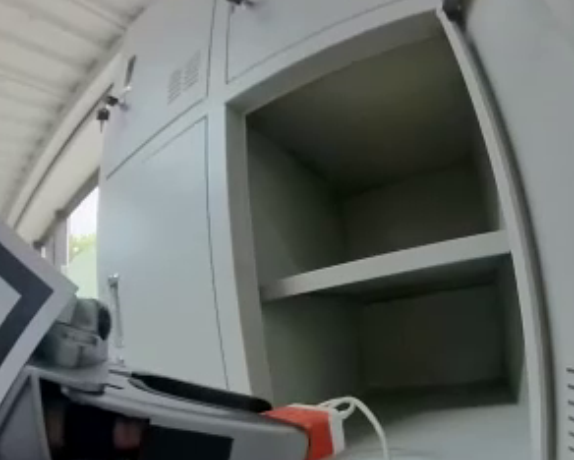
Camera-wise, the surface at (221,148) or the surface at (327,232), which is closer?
surface at (221,148)
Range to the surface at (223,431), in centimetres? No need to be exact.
10
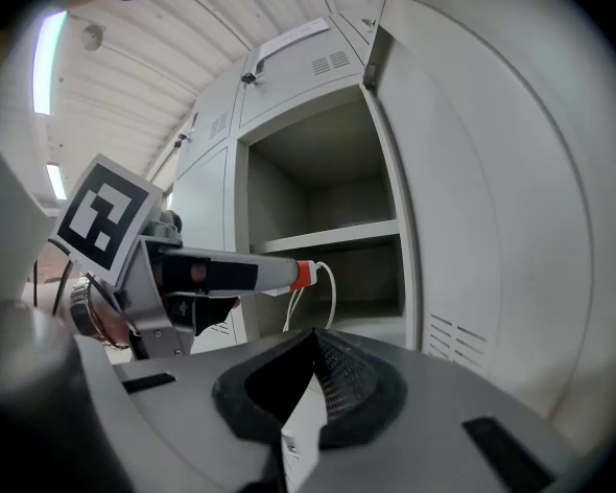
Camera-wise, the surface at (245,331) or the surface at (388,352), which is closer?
surface at (388,352)
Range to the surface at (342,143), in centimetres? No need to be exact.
32
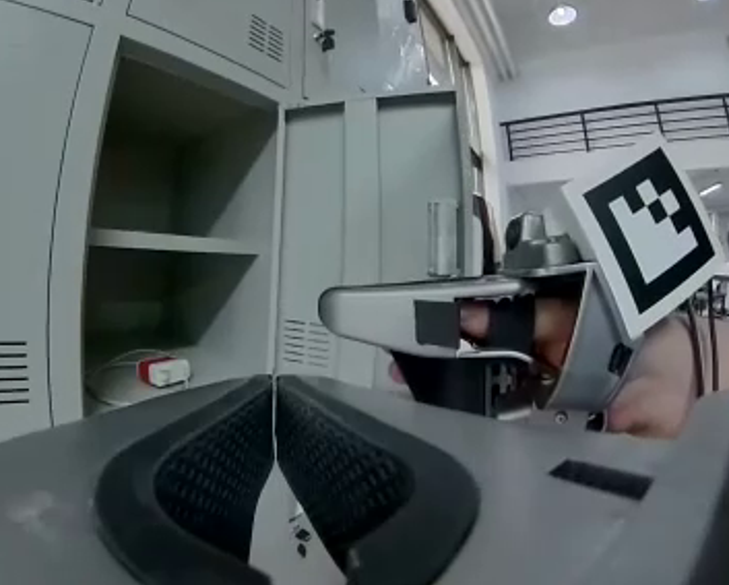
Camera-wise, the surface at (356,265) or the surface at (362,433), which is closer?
surface at (362,433)
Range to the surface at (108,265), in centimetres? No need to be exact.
52
